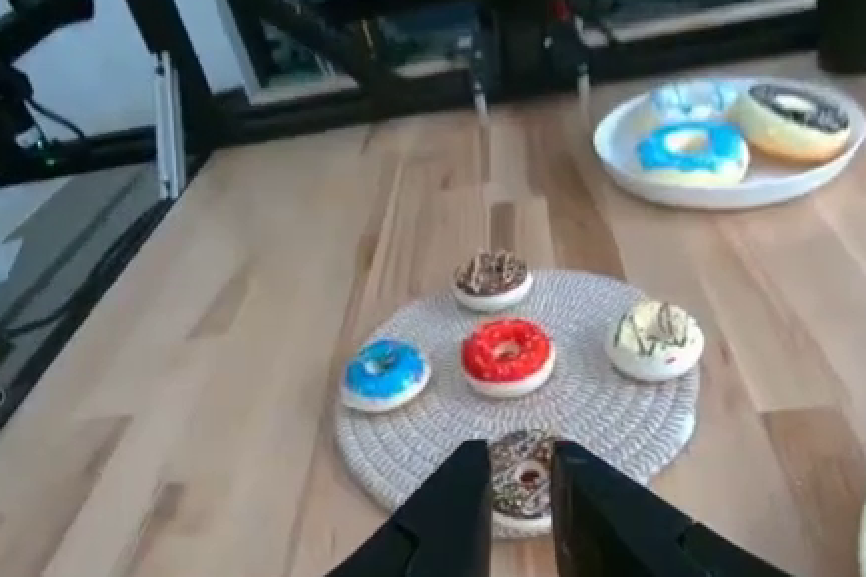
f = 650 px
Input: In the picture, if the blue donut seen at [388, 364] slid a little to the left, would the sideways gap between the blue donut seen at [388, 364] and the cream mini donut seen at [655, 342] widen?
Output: Yes
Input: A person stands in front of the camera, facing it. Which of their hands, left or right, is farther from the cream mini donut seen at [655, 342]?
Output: Right
